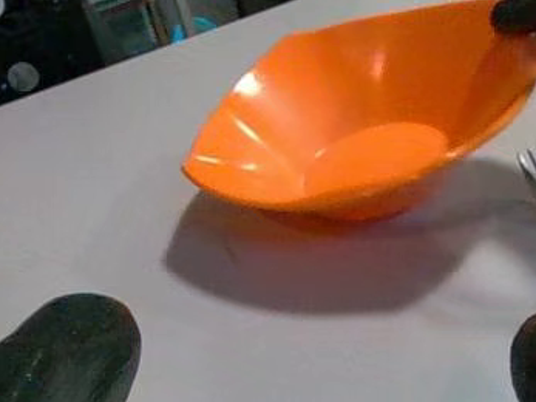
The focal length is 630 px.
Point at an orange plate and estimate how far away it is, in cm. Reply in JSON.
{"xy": [335, 129], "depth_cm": 40.5}
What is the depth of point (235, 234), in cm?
36.2
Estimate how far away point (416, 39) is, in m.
0.38
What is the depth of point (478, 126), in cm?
33.3
